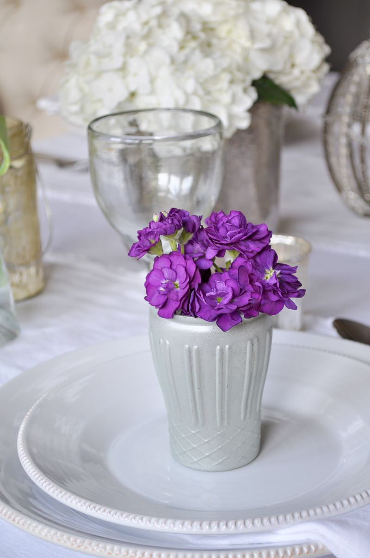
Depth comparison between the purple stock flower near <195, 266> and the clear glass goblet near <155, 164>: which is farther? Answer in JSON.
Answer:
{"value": "clear glass goblet"}
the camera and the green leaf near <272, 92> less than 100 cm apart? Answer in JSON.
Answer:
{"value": true}
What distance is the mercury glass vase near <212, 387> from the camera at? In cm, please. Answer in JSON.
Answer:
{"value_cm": 52}
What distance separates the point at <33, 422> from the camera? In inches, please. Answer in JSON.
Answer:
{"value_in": 22}
